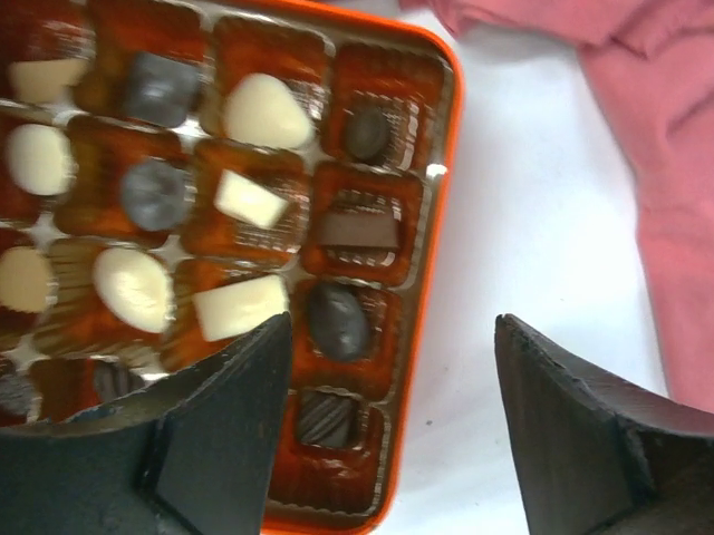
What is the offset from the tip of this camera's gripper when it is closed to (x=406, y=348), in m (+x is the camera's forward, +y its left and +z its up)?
(0.022, -0.007, -0.012)

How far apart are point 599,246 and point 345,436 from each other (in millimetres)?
148

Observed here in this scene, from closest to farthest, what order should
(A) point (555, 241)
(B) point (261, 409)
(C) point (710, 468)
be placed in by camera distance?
(C) point (710, 468) → (B) point (261, 409) → (A) point (555, 241)

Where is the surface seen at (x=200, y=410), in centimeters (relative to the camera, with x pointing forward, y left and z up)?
(8.2, 2.6, -2.4)

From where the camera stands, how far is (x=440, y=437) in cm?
22.7

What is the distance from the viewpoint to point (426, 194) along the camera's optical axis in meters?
0.172

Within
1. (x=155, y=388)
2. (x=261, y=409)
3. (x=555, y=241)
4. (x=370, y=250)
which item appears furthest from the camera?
(x=555, y=241)

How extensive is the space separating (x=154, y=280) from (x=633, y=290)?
218mm

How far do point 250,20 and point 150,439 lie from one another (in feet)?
0.497

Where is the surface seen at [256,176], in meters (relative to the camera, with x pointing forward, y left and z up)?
(0.196, 0.040, 0.036)

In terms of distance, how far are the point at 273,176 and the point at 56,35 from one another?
0.343 feet

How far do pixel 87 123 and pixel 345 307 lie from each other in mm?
115

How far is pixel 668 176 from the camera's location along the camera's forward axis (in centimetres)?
19.5

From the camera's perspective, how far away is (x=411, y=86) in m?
0.197

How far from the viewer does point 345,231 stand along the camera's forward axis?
7.84 inches

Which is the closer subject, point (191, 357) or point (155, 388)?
point (155, 388)

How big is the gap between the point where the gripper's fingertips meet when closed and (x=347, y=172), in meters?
0.070

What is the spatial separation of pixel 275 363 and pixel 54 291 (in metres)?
0.106

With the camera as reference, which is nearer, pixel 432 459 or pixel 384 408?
pixel 384 408

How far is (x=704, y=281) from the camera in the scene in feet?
0.693

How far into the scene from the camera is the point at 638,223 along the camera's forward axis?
0.717ft

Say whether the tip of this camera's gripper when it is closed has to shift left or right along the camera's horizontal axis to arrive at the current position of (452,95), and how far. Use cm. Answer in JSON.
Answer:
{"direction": "right", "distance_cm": 2.3}

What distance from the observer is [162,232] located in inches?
7.80

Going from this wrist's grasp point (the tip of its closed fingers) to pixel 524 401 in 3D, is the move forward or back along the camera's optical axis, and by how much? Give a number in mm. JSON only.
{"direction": "back", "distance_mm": 39}

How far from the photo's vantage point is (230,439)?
9.6 centimetres

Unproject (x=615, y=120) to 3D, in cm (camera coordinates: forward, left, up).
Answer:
(21.0, -11.8, 6.7)

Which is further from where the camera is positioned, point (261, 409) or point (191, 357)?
point (191, 357)
